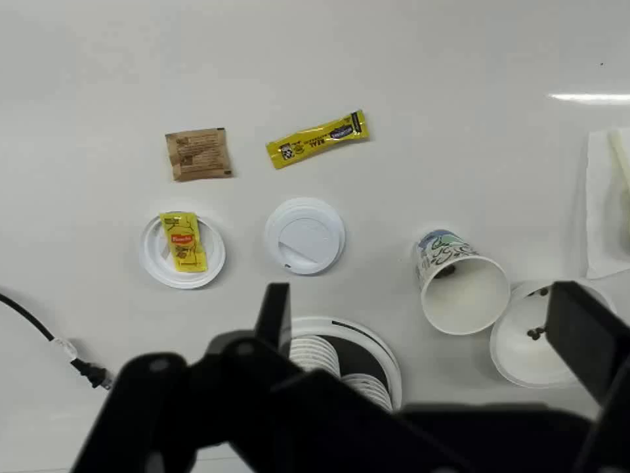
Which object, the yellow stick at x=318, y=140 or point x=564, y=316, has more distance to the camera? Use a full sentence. Of the yellow stick at x=318, y=140 and point x=564, y=316, the one farther from the camera is the yellow stick at x=318, y=140.
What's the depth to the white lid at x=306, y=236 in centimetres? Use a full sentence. The distance from the camera to the white lid at x=306, y=236 is 53.8 centimeters.
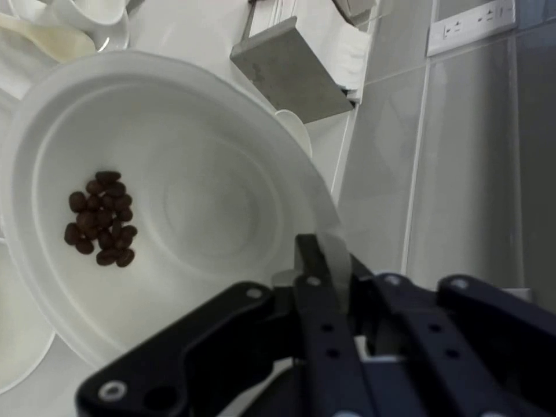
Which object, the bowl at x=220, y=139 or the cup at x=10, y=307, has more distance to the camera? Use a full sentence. Of the bowl at x=220, y=139 and the cup at x=10, y=307, the one farther from the camera is the cup.
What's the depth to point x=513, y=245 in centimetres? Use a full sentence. The distance from the camera to point x=513, y=245 is 43.5 centimeters.
